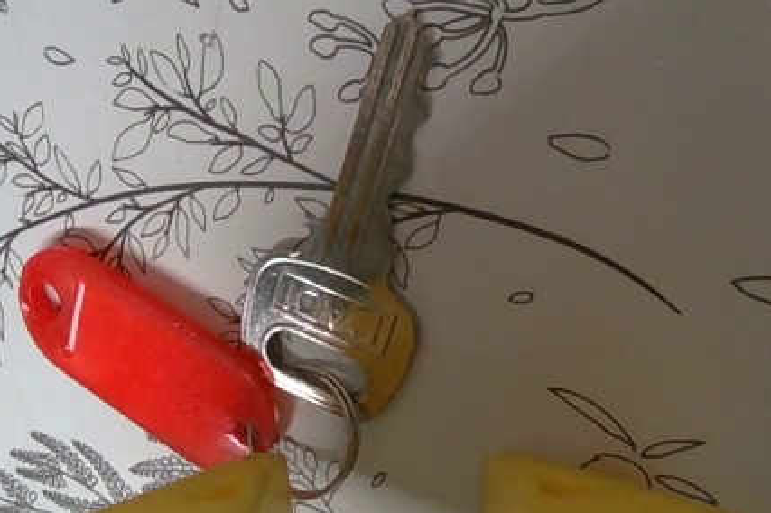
keys pixel	347,251
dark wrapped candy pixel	dark wrapped candy not visible
